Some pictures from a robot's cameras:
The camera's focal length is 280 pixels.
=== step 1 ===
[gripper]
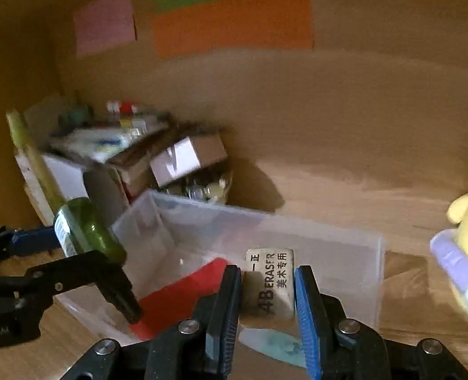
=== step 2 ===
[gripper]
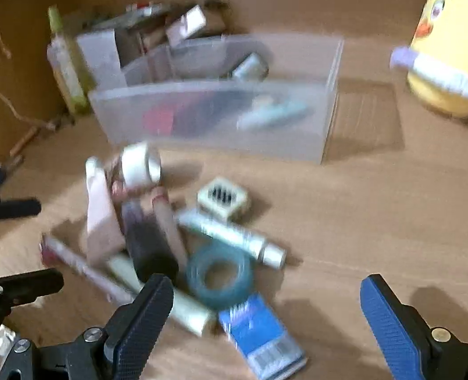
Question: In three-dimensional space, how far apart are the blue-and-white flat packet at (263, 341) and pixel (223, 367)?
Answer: 2.8 centimeters

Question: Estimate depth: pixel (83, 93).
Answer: 41.3 centimeters

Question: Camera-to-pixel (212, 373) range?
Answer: 12.8 centimeters

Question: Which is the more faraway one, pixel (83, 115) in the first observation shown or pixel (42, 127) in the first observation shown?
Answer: Pixel (83, 115) in the first observation shown

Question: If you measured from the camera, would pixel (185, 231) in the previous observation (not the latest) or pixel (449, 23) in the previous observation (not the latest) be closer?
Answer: Pixel (449, 23) in the previous observation (not the latest)

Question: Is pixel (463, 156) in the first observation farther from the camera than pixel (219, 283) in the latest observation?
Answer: Yes

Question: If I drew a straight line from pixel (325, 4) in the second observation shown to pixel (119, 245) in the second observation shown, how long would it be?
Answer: 41.6 centimeters

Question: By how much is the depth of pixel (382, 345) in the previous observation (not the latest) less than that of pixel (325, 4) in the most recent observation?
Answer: 27.5 centimeters

